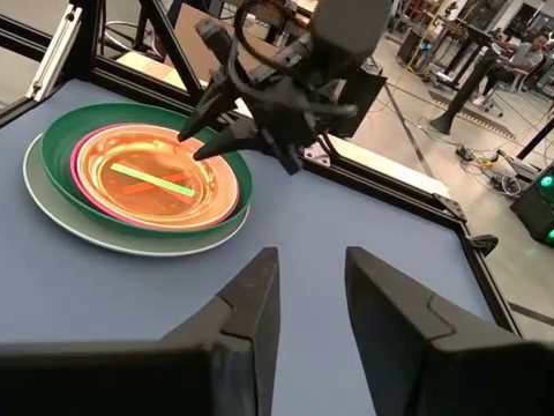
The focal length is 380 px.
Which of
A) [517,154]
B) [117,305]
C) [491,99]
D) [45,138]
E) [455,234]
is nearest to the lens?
[117,305]

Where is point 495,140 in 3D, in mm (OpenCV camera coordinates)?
(2506, -774, 4355)

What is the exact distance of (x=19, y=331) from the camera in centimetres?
28.7

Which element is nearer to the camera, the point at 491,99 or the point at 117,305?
the point at 117,305

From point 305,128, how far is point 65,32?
412mm

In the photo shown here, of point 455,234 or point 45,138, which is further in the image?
point 455,234

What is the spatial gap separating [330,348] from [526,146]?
173.19 inches

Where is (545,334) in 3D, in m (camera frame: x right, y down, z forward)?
(1.440, 0.678, 2.038)

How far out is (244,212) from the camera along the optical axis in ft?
1.540

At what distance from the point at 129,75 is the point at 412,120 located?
364.0cm

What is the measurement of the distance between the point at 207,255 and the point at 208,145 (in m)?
0.121

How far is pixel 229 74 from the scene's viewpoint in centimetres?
33.9

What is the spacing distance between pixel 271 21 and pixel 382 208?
1.293 m

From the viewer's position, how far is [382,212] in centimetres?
65.0

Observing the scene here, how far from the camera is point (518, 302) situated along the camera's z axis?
7.121 feet

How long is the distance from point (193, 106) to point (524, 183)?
3662 mm

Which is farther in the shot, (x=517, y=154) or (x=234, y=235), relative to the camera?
(x=517, y=154)

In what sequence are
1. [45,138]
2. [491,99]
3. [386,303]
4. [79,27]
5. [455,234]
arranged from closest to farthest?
1. [386,303]
2. [45,138]
3. [79,27]
4. [455,234]
5. [491,99]

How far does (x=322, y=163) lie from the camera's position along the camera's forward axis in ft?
2.139

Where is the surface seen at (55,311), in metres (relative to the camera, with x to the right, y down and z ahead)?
(-0.184, 0.086, 0.309)

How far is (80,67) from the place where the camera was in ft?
1.913

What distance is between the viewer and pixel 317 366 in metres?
0.370

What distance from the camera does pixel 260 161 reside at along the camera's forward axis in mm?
618
